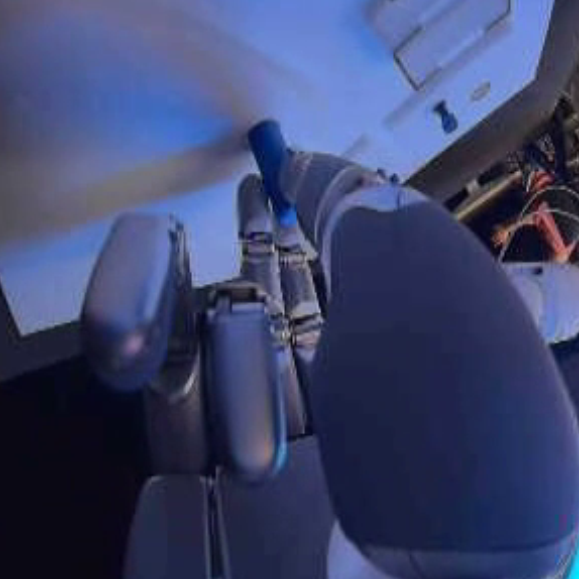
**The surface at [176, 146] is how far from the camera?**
112 millimetres

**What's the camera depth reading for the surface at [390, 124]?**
174 millimetres

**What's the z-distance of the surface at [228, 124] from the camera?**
116 millimetres

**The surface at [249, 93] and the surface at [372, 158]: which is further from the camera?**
the surface at [372, 158]

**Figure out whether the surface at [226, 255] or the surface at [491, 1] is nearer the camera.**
the surface at [491, 1]

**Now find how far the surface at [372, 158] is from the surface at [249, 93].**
138 millimetres

